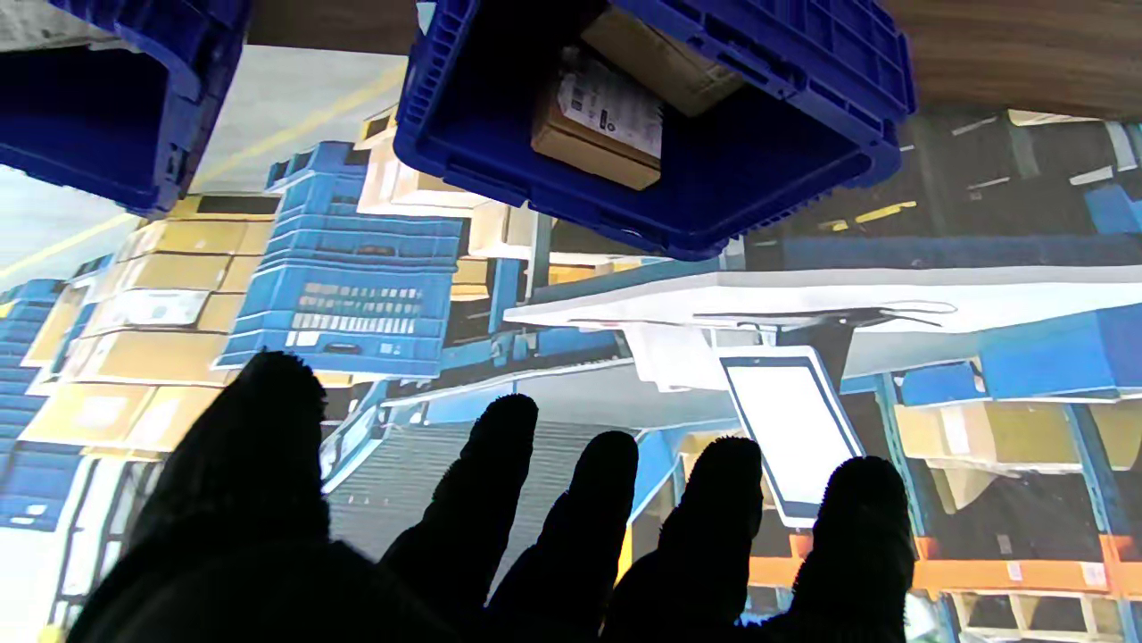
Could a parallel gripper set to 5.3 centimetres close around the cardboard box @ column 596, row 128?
no
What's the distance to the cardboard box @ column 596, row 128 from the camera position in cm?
36.0
